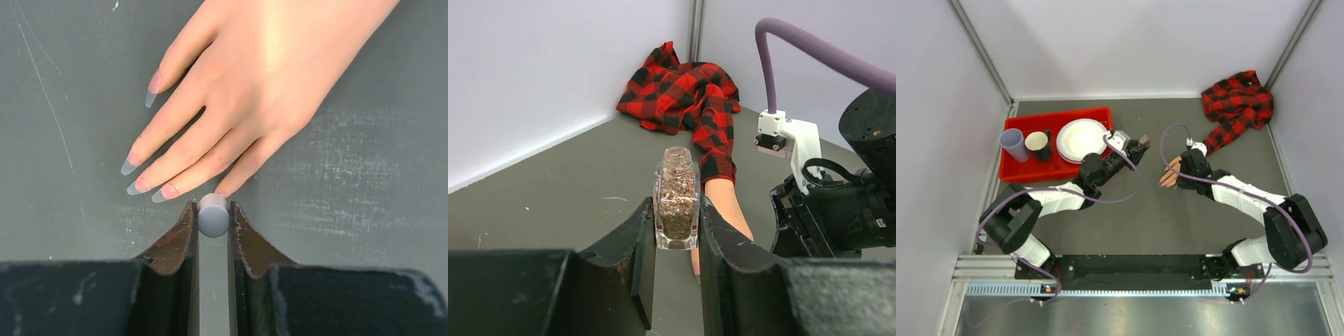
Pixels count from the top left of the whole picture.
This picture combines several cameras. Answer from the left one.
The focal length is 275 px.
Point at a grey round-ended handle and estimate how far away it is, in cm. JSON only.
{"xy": [214, 214], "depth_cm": 12.6}
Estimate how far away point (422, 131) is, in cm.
15.9
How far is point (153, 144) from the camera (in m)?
0.17
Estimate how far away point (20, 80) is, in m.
0.20
